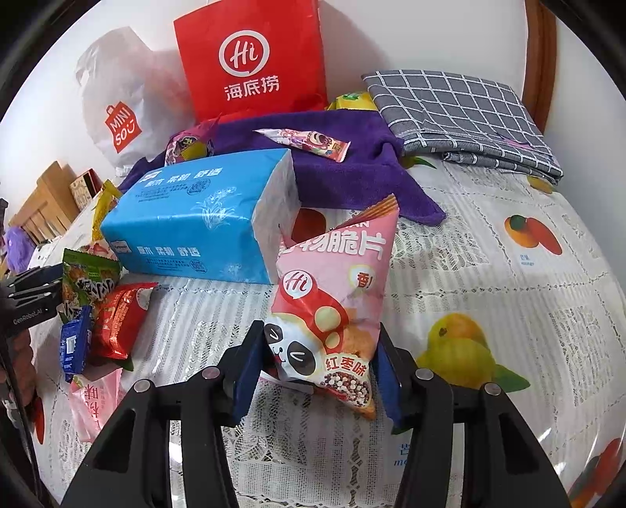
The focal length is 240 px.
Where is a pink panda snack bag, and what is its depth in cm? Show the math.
Location: (322, 325)
Opposite edges: (276, 294), (381, 306)
Apparent size = √((381 - 276)² + (306 - 294)²) = 106 px
True size ≈ 4.3 cm
Distance = focal length × true size / apparent size = 240 × 4.3 / 106 = 9.7 cm
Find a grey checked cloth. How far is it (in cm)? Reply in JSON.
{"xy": [466, 118], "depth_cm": 27.5}
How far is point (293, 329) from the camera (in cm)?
9.1
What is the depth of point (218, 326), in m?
0.136
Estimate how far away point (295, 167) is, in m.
0.183
